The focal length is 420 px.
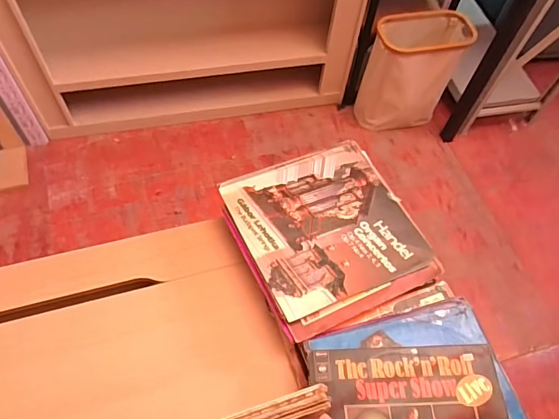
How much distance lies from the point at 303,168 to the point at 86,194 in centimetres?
126.3

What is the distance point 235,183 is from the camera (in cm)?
85.9

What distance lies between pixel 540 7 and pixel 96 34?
1.598 metres

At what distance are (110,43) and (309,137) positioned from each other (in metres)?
0.924

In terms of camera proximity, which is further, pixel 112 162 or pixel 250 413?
pixel 112 162

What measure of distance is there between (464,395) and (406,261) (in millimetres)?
245

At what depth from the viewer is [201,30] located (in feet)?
6.303

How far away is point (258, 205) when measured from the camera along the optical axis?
0.835 metres

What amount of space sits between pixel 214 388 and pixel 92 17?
5.154ft

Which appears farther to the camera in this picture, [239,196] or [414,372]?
[239,196]

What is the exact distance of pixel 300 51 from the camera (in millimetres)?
1963

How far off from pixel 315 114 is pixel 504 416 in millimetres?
1647

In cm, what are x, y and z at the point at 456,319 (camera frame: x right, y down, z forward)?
(31.3, 19.7, 73.7)

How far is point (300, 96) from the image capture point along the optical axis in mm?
2054

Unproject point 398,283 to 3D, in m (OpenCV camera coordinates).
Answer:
(0.218, 0.138, 0.767)

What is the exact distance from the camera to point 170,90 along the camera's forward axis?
2.017 m

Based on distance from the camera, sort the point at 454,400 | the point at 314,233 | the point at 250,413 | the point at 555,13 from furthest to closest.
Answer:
the point at 555,13 > the point at 314,233 > the point at 454,400 > the point at 250,413

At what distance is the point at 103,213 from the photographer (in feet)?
5.775

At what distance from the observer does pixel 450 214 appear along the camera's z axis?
71.50 inches

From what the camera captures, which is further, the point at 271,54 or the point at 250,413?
the point at 271,54

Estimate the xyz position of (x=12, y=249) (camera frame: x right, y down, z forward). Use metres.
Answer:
(-1.067, 0.164, 1.663)

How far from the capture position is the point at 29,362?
730 millimetres

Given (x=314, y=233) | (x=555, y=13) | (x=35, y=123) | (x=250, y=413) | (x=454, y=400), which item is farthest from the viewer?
(x=35, y=123)
